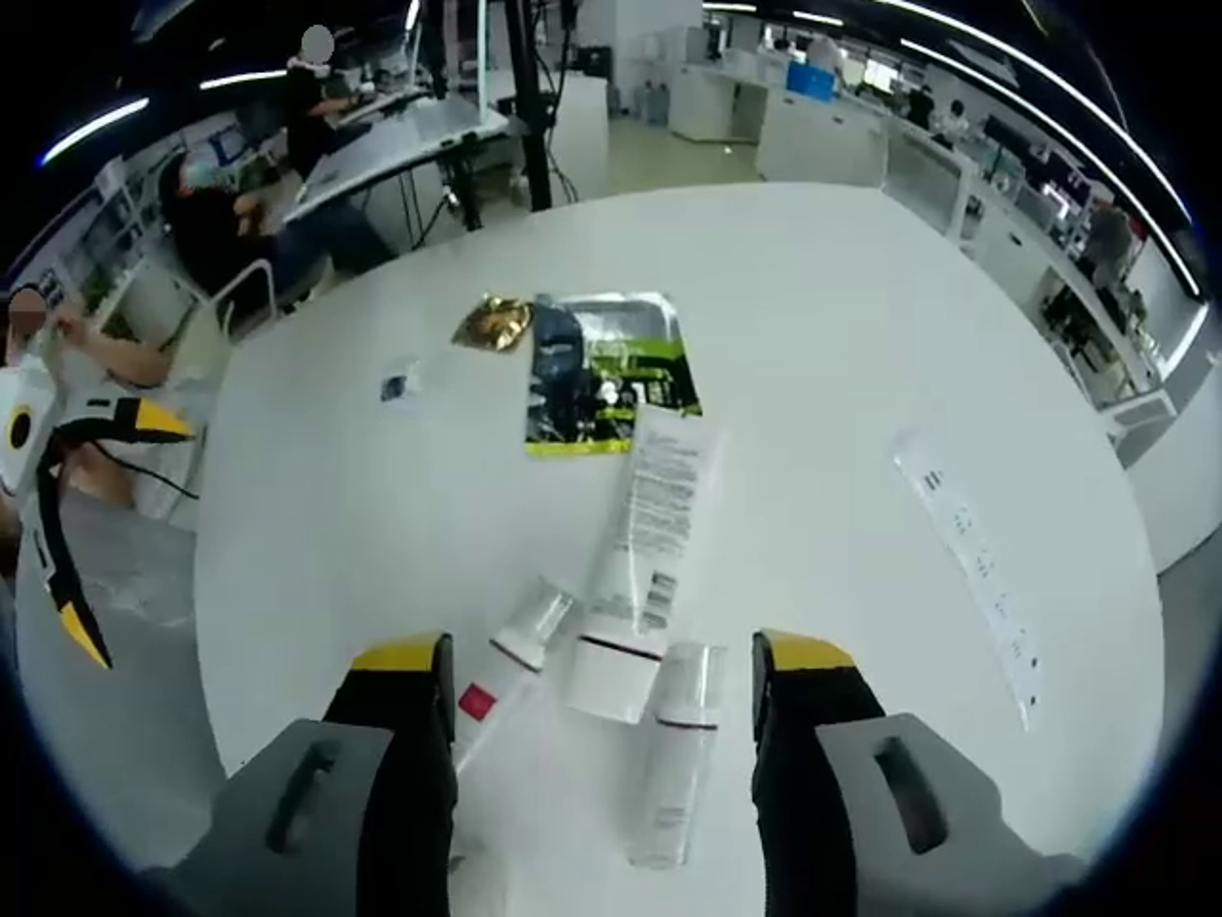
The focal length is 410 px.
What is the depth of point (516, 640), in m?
0.17
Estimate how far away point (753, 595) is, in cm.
20.8
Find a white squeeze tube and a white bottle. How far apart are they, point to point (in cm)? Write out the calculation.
White squeeze tube: pixel (625, 629), depth ≈ 17.3 cm
White bottle: pixel (684, 711), depth ≈ 15.5 cm
Offset across the image ≈ 4.5 cm
Depth offset = 17.3 − 15.5 = 1.8 cm
Straight-line distance = √(offset across the image² + depth offset²) = √(4.5² + 1.8²) = 4.8 cm
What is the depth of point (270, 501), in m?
0.24
